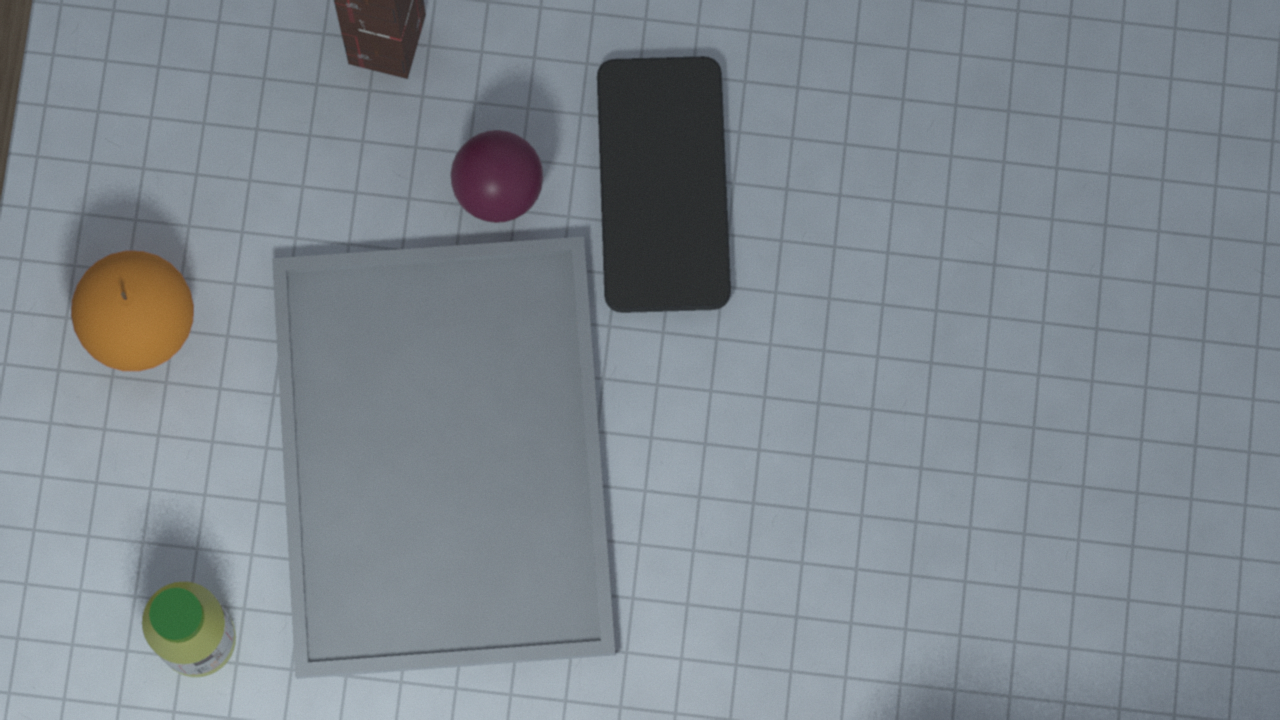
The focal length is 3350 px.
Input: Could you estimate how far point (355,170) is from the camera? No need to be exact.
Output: 207 cm.
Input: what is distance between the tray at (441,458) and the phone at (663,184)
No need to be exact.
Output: 22 cm.
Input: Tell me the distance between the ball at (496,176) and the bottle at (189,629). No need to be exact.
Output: 33 cm.
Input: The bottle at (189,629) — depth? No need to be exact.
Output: 190 cm.
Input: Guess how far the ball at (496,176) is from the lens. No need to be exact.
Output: 201 cm.
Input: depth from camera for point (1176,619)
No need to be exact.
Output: 202 cm.
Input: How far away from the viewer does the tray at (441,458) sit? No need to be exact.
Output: 203 cm.
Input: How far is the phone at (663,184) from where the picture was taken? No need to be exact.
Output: 206 cm.
